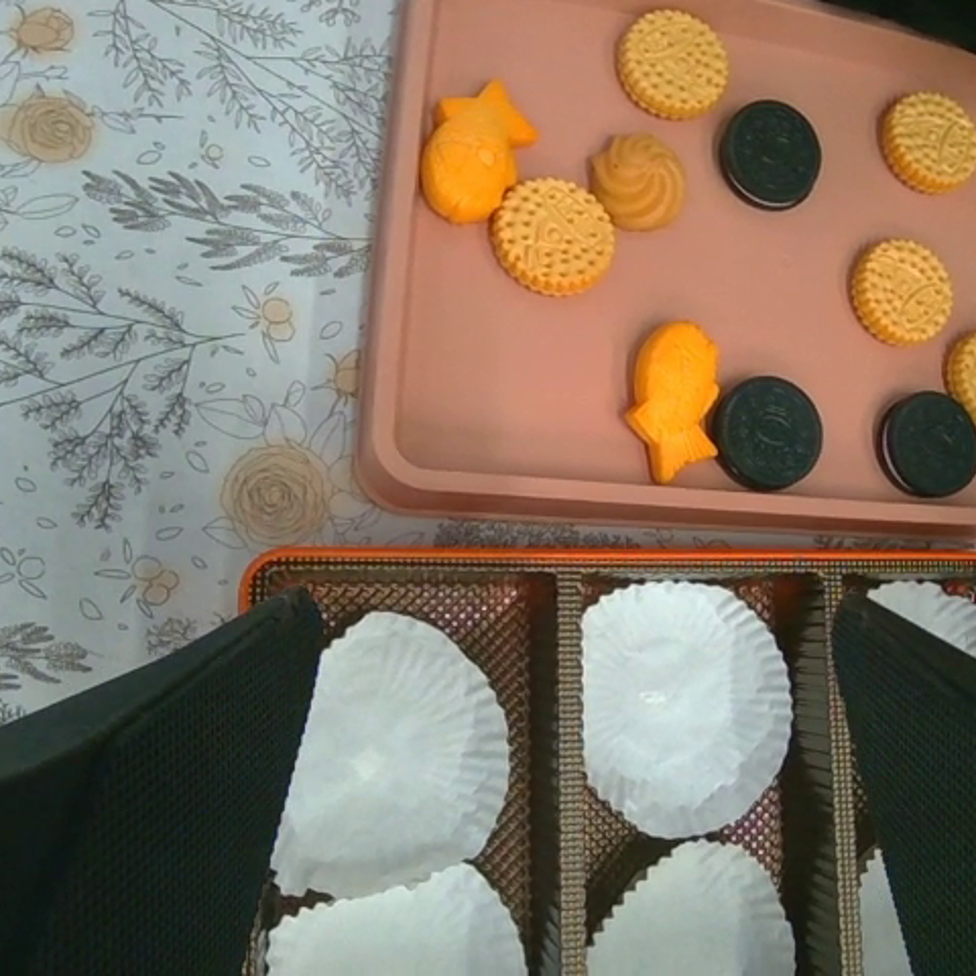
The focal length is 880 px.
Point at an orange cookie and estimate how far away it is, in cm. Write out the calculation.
Position in the image: (926, 123)
Edges: (901, 99), (957, 183)
Size in the image = sqrt((957 - 901)^2 + (183 - 99)^2) = 101 px
Actual size: about 4.6 cm
Distance from the camera = focal length * actual size / size in the image = 880 * 4.6 / 101 = 40.1 cm
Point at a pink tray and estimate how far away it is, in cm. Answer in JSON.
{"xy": [495, 436], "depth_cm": 33.5}
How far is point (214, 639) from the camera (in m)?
0.12
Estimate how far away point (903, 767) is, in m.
0.12
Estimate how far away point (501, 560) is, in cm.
29.1
